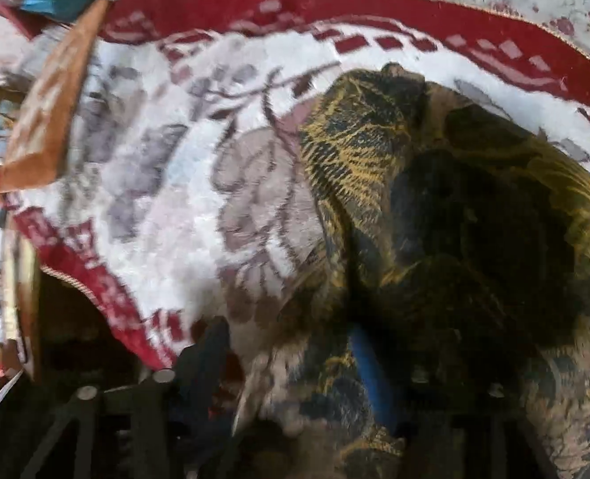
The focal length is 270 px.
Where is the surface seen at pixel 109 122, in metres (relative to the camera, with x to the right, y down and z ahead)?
(-0.266, -0.175, 0.304)

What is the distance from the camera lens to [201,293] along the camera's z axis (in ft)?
0.633

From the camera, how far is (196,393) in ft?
0.260

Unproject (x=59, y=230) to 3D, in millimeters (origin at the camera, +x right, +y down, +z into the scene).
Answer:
(-351, -19, 296)

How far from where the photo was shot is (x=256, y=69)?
0.209 meters

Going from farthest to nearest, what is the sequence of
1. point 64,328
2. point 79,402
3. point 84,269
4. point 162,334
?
point 64,328, point 84,269, point 162,334, point 79,402

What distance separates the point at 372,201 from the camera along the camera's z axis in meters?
0.113

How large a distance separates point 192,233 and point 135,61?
32.4cm

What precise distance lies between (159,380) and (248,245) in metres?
0.113

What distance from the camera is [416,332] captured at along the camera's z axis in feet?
0.345

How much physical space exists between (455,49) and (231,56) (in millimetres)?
209

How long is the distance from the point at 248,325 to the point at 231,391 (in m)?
0.055

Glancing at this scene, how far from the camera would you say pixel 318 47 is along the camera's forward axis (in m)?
0.192

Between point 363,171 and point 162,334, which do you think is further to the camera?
point 162,334

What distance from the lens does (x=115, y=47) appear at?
273 millimetres

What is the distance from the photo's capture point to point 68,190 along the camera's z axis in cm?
29.4

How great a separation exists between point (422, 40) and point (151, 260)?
0.298 metres

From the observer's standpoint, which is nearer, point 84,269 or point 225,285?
point 225,285

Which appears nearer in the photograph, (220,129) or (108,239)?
(220,129)

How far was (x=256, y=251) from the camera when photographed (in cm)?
17.6

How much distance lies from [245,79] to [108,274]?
0.246 m

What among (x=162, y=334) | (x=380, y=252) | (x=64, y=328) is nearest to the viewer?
(x=380, y=252)

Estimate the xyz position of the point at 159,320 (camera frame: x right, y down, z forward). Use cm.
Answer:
(-11.8, 7.0, 21.0)
